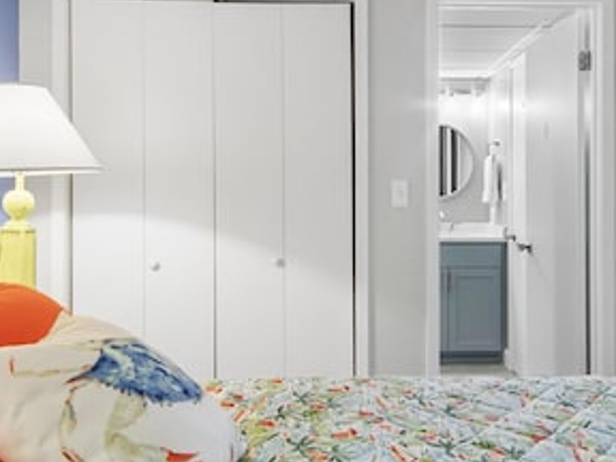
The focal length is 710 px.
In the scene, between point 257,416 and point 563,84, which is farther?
point 563,84

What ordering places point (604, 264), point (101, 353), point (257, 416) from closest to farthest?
point (101, 353), point (257, 416), point (604, 264)

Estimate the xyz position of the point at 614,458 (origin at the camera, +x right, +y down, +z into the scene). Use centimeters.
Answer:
(55, 41, 126)

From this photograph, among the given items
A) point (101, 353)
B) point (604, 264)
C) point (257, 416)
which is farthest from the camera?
point (604, 264)

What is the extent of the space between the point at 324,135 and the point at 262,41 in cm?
50

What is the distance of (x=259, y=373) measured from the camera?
10.6ft

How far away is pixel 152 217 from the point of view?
3204 millimetres

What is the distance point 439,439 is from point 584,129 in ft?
7.33

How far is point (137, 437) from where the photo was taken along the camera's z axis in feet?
3.23

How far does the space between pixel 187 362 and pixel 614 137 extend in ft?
7.05

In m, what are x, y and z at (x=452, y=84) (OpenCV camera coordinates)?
(1.10, -1.12, 5.31)

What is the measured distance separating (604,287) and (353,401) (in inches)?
72.8

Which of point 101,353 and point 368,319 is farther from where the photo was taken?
point 368,319

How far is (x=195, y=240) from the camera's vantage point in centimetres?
320

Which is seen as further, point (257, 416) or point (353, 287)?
point (353, 287)

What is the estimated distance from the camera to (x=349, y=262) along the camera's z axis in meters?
3.19

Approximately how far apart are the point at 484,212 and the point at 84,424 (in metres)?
4.66

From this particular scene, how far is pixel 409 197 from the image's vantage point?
315 cm

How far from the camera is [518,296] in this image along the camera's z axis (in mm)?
4245

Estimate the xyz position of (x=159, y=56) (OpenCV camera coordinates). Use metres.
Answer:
(-0.65, -0.77, 3.18)

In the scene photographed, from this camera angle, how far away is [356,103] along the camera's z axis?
3.14 metres

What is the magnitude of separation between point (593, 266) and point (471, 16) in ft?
4.77

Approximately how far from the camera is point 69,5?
3166 millimetres
